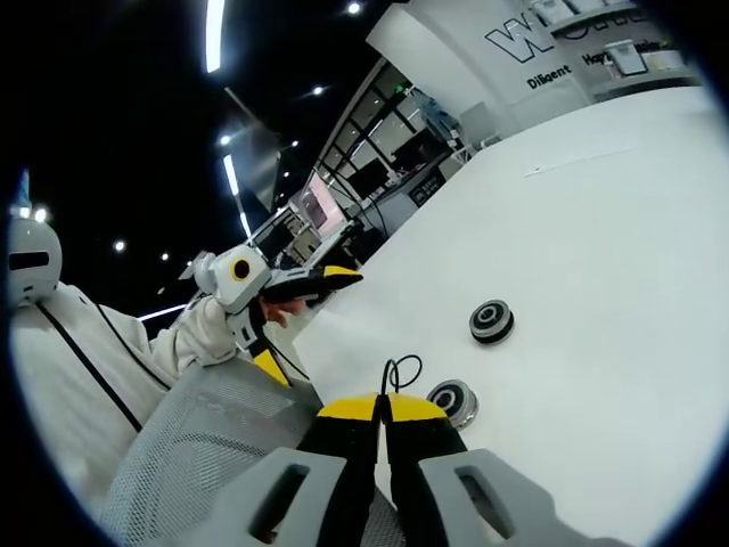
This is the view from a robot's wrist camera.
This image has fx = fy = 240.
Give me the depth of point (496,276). Around 26.7 cm
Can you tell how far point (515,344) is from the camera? Around 17.8 cm
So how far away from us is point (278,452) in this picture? Around 5.1 cm
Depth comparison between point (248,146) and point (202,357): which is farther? Point (248,146)
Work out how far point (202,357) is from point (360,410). Around 31.4 cm
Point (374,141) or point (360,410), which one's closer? Point (360,410)
